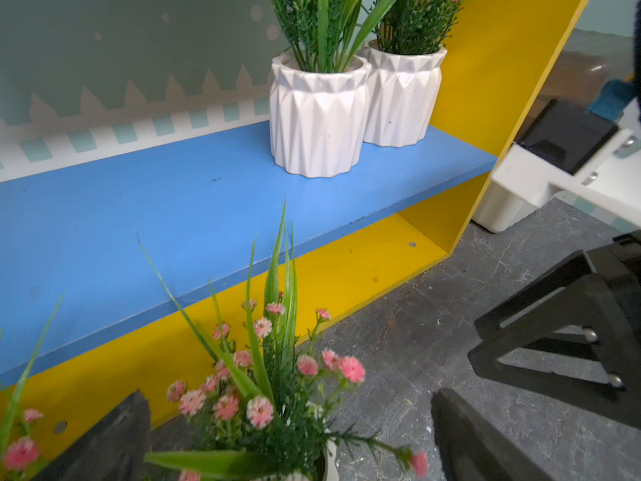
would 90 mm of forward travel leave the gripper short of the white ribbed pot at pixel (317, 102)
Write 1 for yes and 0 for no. 1
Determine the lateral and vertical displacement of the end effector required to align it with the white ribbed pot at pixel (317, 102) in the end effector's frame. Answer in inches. 0.9 to the right; 3.2 up
